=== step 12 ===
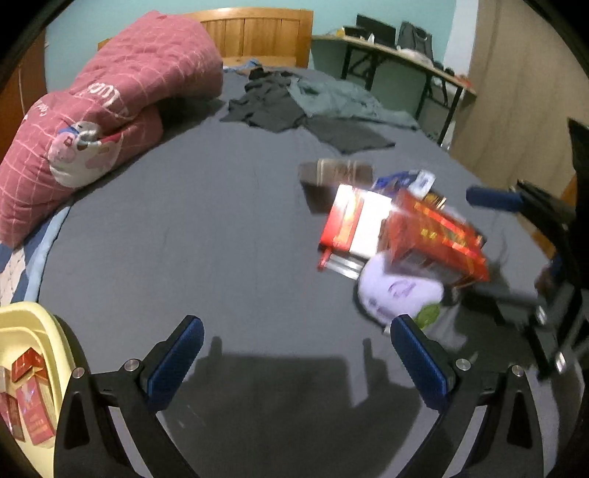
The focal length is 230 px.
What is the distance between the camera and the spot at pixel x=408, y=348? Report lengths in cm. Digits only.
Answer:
8.5
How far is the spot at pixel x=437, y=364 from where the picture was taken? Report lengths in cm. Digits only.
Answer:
6.4
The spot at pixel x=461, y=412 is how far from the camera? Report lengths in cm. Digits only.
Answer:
4.0
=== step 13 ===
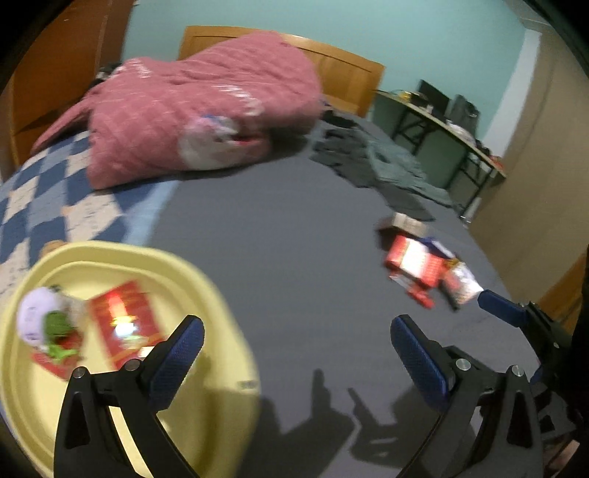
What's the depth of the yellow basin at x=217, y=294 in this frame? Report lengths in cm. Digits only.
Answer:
20.6
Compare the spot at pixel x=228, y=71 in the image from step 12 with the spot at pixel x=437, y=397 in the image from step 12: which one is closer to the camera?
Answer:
spot at pixel x=437, y=397 in the image from step 12
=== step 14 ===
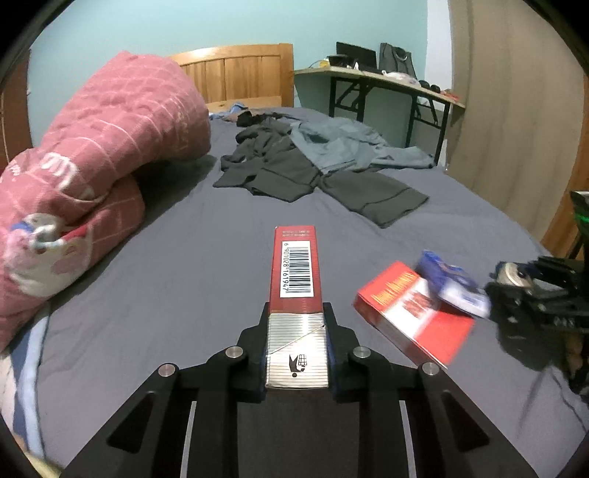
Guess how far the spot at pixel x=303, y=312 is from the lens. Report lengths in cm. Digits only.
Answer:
10.4
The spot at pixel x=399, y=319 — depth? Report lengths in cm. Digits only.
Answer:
16.1
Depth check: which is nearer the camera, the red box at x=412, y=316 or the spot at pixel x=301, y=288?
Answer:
spot at pixel x=301, y=288
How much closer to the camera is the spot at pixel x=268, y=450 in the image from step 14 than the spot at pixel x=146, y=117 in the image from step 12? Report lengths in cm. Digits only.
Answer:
15.7
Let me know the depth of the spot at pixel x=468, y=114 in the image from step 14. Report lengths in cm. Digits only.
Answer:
118.9
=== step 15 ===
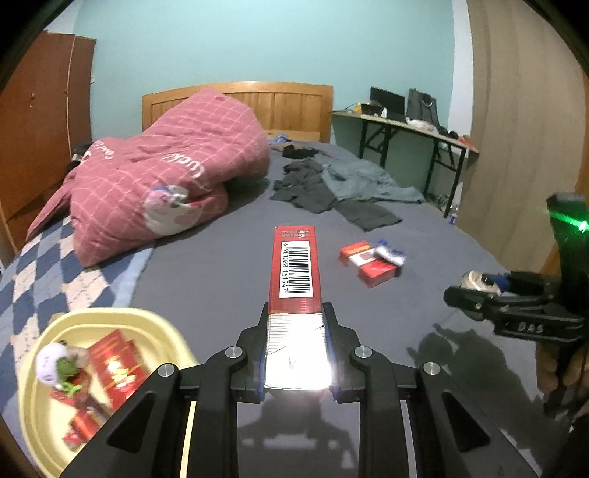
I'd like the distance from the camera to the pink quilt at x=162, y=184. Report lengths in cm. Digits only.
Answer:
35.0
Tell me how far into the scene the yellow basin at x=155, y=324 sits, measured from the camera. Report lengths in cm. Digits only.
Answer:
22.1
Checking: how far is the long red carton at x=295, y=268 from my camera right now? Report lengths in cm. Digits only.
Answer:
12.3
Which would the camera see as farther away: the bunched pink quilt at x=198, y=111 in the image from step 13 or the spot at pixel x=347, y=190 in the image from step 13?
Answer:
spot at pixel x=347, y=190 in the image from step 13
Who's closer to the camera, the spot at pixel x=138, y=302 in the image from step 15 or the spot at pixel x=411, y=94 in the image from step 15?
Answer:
spot at pixel x=138, y=302 in the image from step 15
